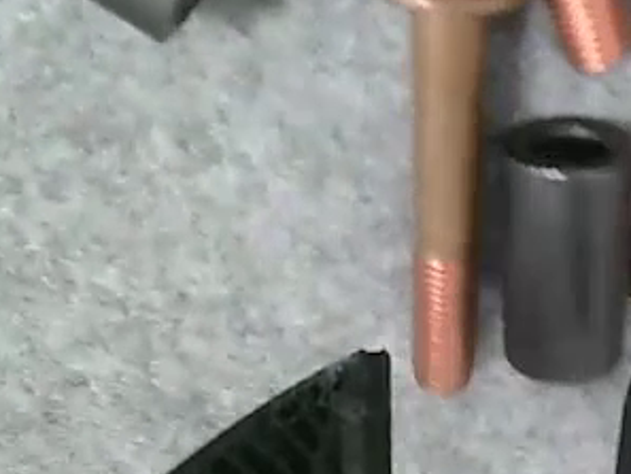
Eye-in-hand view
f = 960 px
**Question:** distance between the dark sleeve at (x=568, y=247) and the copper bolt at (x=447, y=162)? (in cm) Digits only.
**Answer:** 2.0

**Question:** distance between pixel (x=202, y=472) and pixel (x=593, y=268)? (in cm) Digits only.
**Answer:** 5.7

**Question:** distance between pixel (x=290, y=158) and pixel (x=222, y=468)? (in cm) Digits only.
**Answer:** 5.1

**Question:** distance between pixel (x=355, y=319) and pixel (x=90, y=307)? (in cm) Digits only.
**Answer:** 4.4

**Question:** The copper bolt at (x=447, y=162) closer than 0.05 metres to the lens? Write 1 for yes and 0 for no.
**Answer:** 0

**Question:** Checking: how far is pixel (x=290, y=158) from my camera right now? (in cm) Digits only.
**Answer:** 14.3

